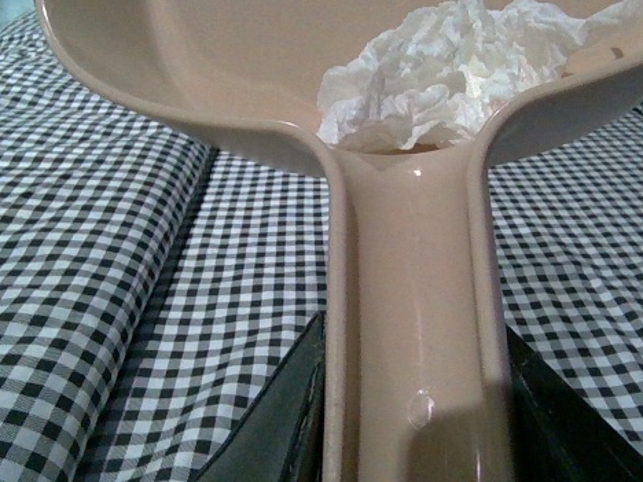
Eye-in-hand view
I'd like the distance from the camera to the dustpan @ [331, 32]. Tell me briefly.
185 millimeters.

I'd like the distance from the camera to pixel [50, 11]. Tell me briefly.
163 millimeters.

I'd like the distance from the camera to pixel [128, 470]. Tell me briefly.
387 millimeters.

